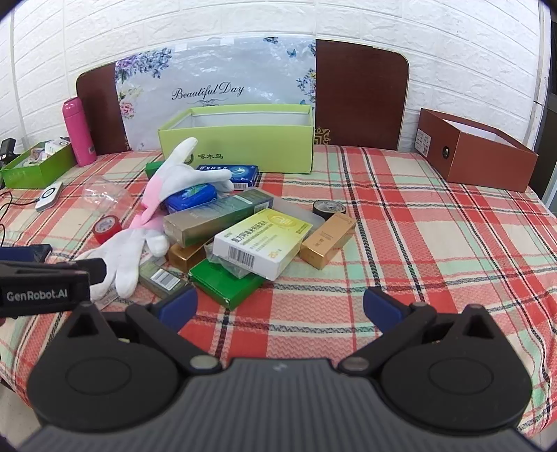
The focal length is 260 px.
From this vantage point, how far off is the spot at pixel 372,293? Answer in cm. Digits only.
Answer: 12.0
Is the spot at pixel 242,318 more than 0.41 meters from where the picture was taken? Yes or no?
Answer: no
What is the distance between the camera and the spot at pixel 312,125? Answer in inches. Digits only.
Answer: 15.8
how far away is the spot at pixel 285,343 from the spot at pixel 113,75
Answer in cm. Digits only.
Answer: 68.7
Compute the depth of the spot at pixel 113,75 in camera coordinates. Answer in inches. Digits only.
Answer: 18.6
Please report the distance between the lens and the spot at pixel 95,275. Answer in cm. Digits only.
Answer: 14.6
